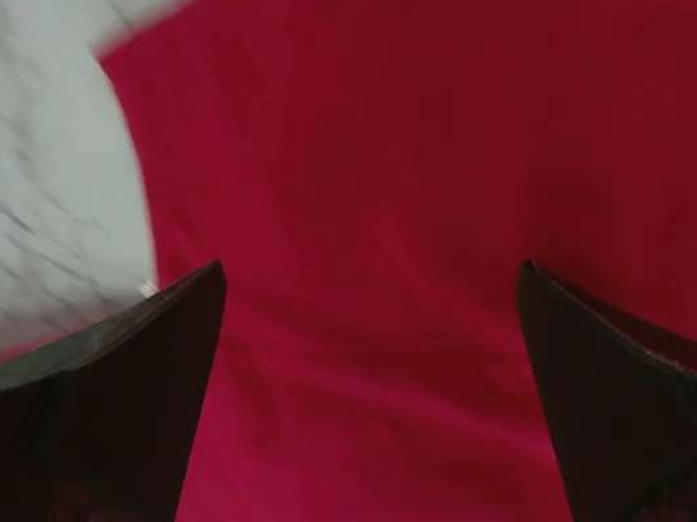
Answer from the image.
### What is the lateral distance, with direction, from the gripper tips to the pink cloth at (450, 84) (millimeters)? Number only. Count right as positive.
26

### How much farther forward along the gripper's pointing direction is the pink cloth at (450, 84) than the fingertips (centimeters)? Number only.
5.6

